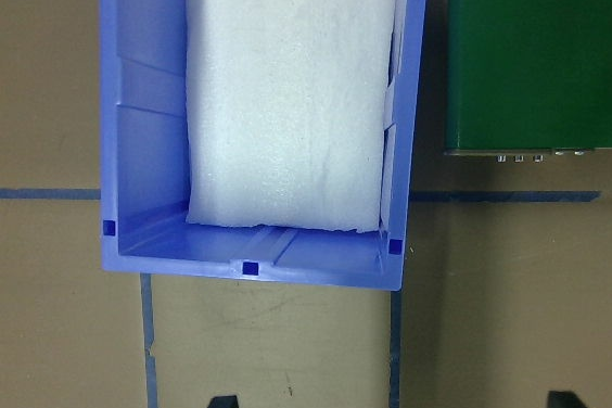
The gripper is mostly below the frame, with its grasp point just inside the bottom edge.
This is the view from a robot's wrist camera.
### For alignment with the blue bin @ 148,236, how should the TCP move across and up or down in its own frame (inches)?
left: 6.4, up: 1.0

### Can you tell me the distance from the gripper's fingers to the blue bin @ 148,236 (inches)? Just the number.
10.6

